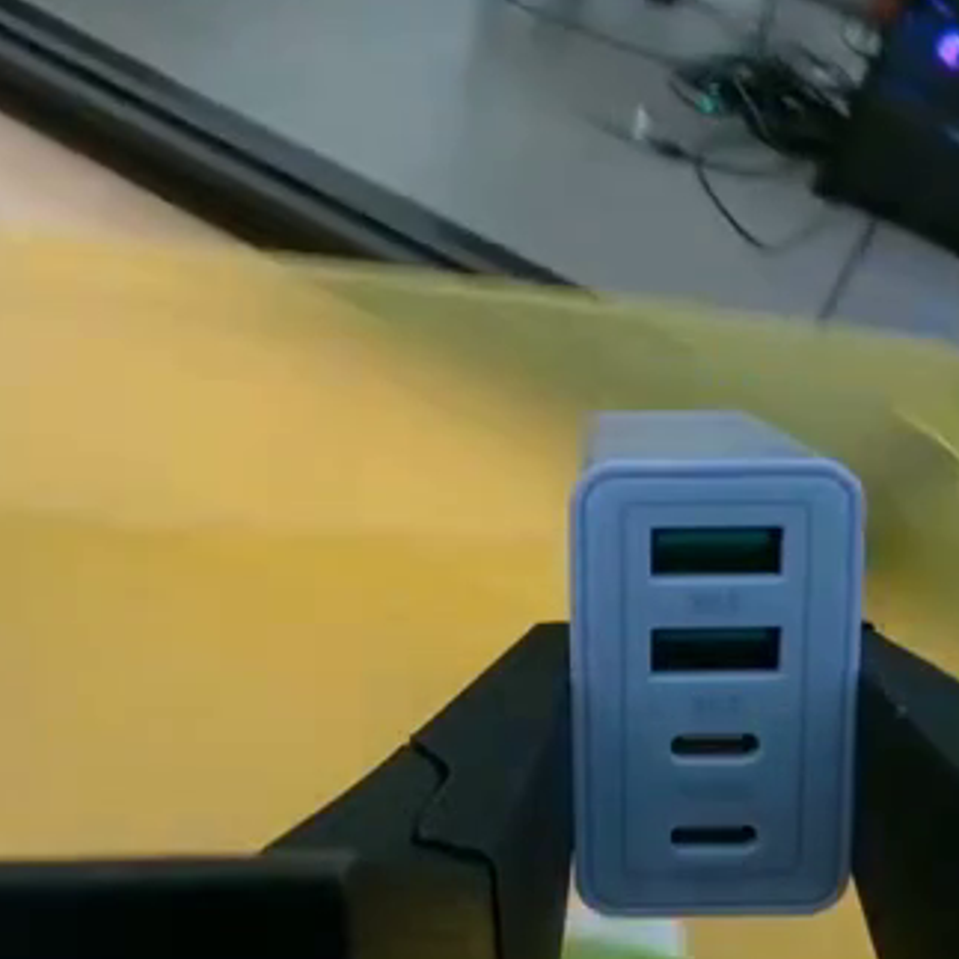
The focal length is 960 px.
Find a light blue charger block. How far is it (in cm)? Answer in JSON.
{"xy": [719, 660], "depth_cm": 8.8}
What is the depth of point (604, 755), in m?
0.09
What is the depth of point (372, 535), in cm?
21.8
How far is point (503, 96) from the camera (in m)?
2.11
